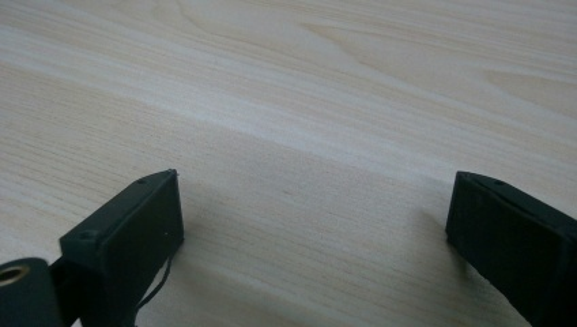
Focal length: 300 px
the spot at pixel (173, 145) compared to the spot at pixel (161, 211), nearer: The spot at pixel (161, 211).
the spot at pixel (355, 173) compared to the spot at pixel (462, 245), nearer: The spot at pixel (462, 245).
the spot at pixel (500, 203) compared to the spot at pixel (71, 224), nearer: The spot at pixel (500, 203).
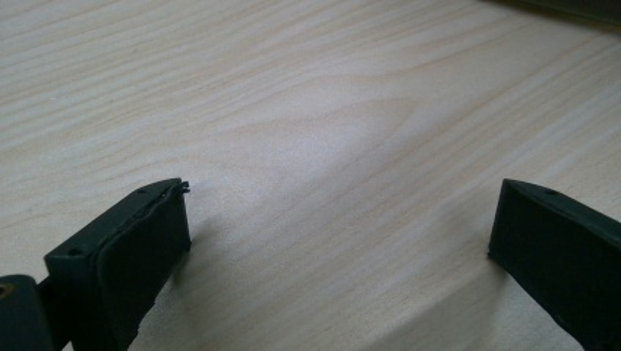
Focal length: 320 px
the spot at pixel (75, 252) compared to the spot at pixel (355, 250), nearer: The spot at pixel (75, 252).
the spot at pixel (135, 224) compared to the spot at pixel (579, 113), nearer: The spot at pixel (135, 224).
